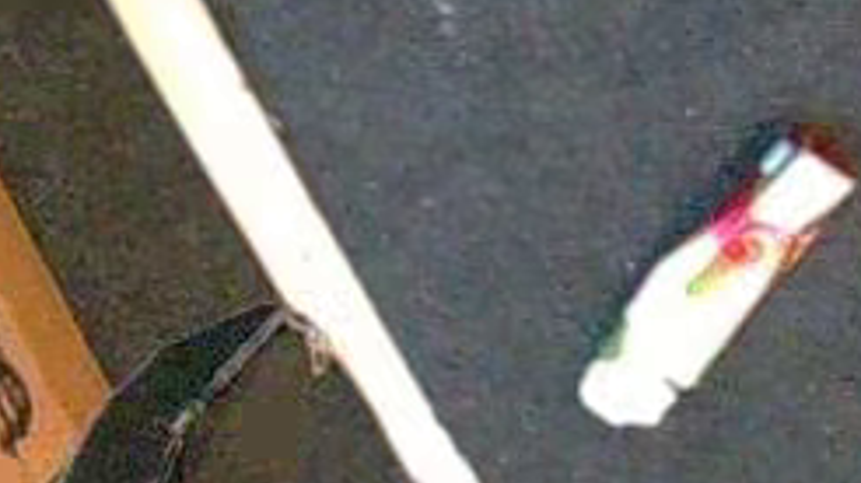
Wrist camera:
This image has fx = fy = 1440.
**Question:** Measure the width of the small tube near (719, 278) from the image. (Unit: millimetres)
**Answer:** About 44 millimetres, judging by the image.

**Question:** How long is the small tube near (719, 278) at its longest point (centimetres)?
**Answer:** Roughly 16.1 centimetres.

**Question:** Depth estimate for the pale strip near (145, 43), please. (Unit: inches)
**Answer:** I'd estimate 23.8 inches.

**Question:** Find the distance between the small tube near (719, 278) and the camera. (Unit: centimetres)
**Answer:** That's 61.4 centimetres.

